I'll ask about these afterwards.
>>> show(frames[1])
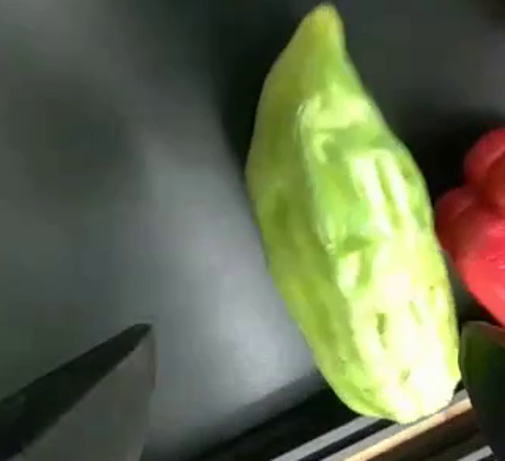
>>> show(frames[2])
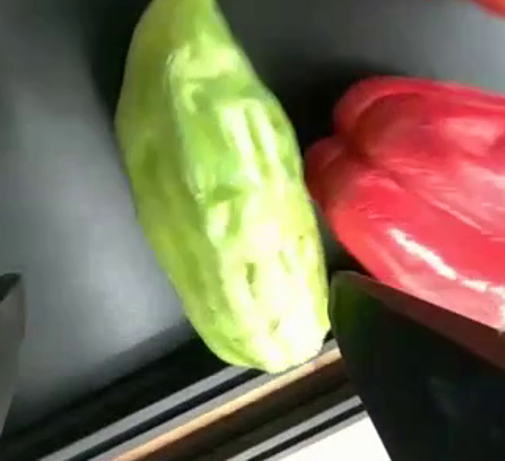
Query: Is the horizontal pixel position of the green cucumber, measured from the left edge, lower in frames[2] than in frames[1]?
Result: Yes
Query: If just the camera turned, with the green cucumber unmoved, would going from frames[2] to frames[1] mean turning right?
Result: No
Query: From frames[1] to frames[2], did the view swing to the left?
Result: No
